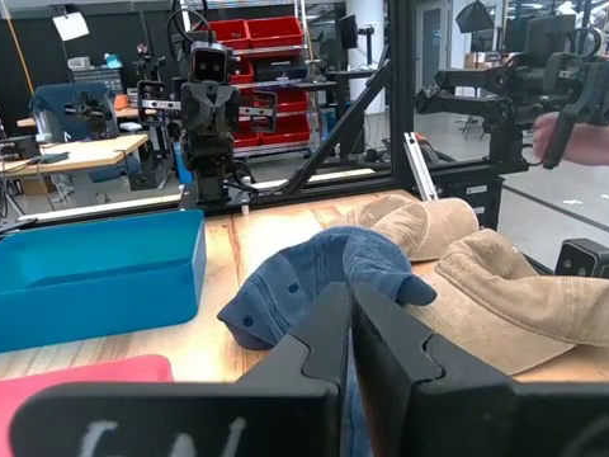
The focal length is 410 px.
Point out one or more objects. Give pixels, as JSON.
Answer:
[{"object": "blue hat", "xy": [322, 273]}]

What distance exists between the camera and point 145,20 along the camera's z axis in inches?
176.00

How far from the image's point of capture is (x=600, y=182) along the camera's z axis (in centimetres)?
367.9

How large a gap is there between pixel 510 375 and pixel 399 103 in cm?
55.7

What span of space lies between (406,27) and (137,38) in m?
4.65

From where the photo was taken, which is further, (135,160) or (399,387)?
(135,160)

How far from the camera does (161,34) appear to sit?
455.2cm

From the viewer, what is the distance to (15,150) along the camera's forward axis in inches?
79.13

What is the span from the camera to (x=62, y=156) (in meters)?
2.05

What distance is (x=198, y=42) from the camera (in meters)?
0.58

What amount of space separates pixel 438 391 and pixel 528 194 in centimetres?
398.1

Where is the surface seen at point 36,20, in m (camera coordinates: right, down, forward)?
(-2.806, -2.169, 4.326)

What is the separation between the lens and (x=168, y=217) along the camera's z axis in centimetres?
58.6

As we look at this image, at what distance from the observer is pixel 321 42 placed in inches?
189.82

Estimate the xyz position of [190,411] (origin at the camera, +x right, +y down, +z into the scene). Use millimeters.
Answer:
(-10, 15, 34)

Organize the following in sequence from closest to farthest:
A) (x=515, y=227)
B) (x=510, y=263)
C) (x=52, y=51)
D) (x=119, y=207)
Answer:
(x=510, y=263) < (x=119, y=207) < (x=515, y=227) < (x=52, y=51)

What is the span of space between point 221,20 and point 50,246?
15.781 ft

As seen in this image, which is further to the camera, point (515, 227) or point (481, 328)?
point (515, 227)
